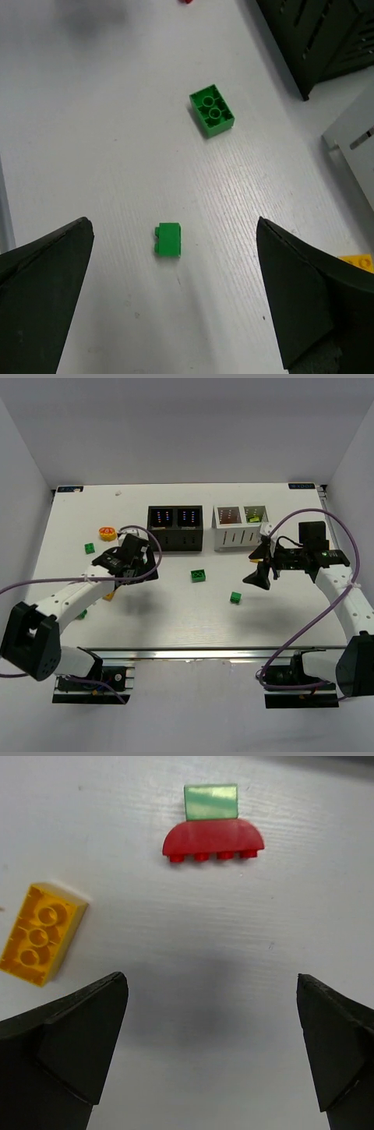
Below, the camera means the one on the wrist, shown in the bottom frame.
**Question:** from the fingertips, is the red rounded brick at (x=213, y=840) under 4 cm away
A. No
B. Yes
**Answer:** A.

